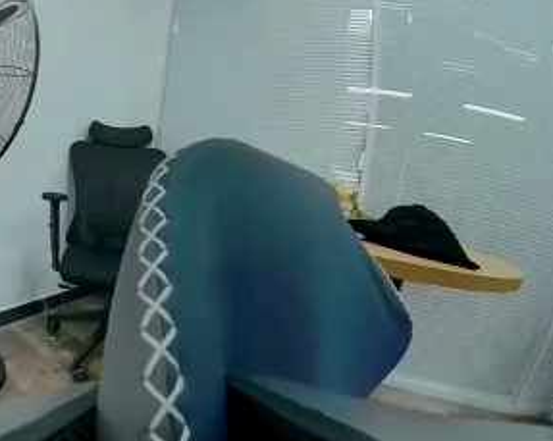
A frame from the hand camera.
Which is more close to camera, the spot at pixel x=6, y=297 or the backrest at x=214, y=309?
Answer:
the backrest at x=214, y=309
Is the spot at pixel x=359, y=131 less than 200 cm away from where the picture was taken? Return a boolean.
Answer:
true
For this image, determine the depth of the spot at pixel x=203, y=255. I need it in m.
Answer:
0.101 m
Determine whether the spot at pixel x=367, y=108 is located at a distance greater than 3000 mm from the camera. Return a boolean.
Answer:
false
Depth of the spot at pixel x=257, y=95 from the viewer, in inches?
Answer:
54.6 in
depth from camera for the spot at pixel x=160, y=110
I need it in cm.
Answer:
148.3 cm
